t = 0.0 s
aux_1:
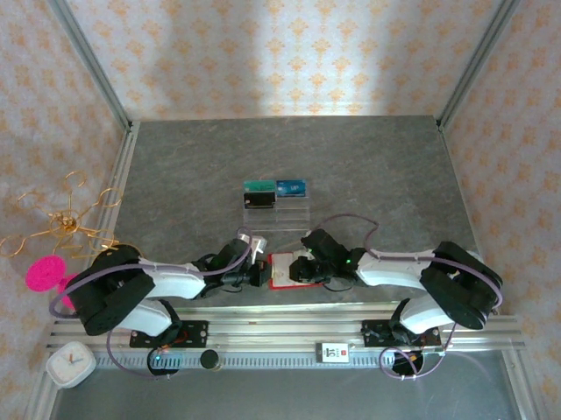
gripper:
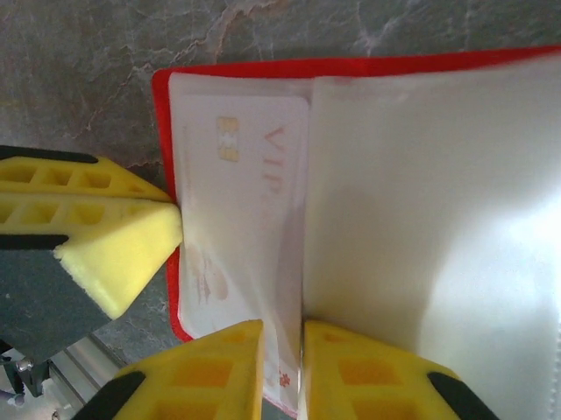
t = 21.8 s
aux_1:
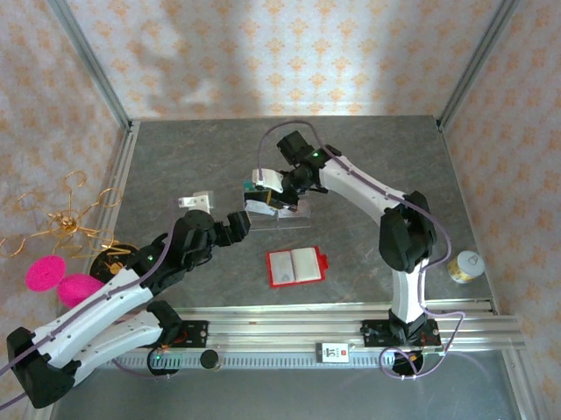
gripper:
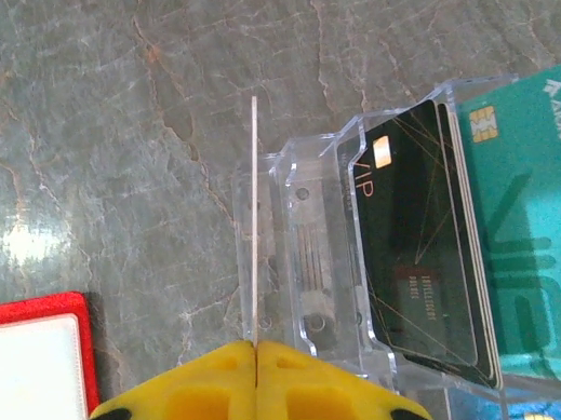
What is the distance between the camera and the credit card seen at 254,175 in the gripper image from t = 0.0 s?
About 0.095 m
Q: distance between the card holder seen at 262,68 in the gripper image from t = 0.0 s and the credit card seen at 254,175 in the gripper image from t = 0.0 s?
About 0.029 m
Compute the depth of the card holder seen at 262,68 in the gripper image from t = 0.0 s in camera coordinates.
About 0.093 m
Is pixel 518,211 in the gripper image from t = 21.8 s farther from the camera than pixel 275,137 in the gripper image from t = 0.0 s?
Yes
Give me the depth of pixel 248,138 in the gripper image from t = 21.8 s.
About 0.235 m
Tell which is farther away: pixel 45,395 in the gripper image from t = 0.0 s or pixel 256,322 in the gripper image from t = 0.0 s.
Pixel 45,395 in the gripper image from t = 0.0 s
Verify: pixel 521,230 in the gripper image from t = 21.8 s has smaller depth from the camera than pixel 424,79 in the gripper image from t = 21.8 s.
Yes
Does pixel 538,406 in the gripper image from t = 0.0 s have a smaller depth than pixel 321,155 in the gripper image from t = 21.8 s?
Yes
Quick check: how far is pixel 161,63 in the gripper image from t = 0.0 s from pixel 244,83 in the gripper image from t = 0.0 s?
About 0.048 m
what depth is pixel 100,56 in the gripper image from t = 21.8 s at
About 0.241 m
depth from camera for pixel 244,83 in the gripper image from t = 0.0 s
About 0.094 m
